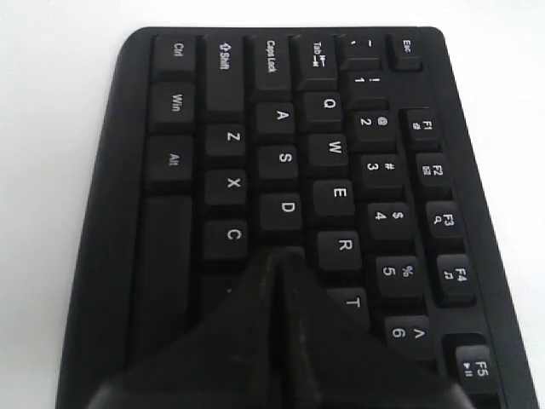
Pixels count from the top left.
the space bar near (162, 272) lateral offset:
Left 36 millimetres
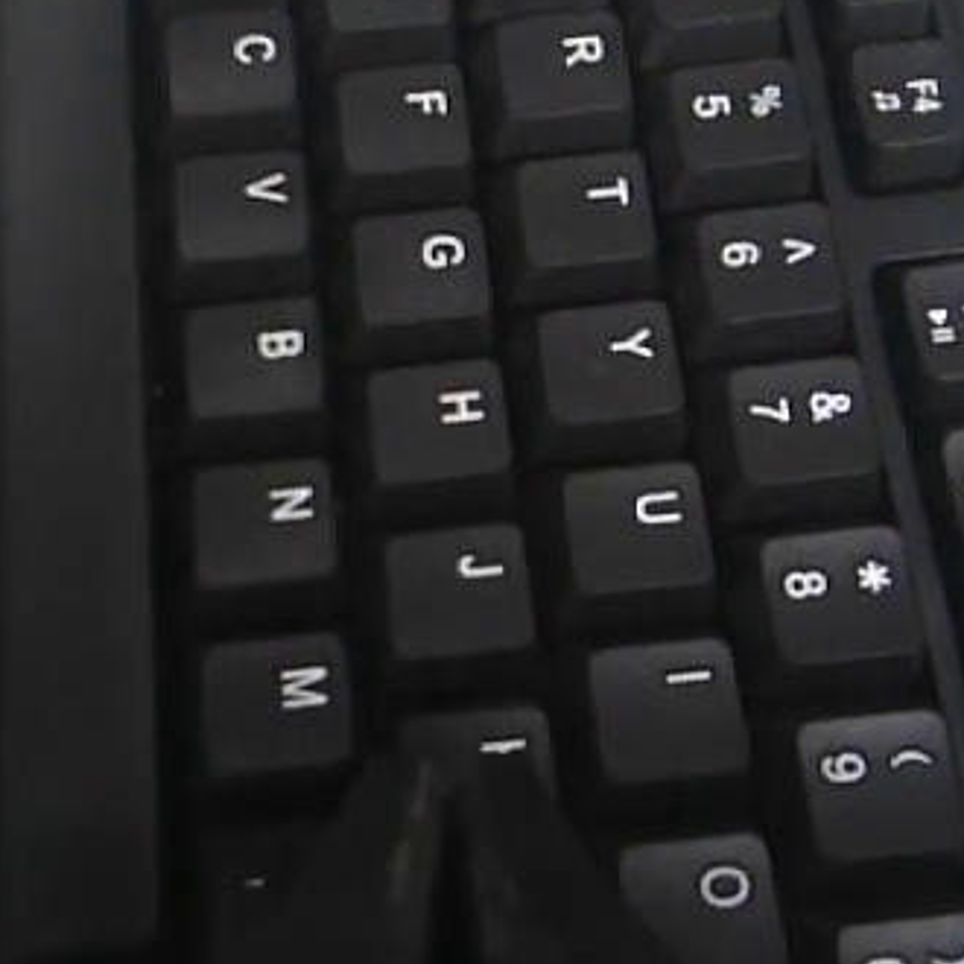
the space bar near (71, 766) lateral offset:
Left 36 millimetres
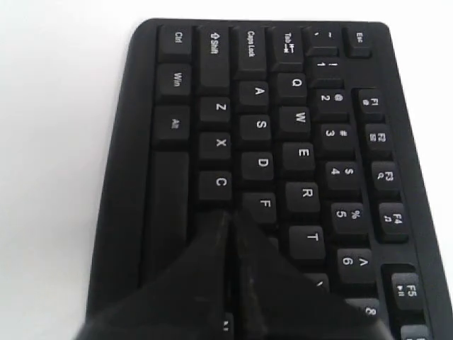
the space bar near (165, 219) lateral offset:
Left 26 millimetres
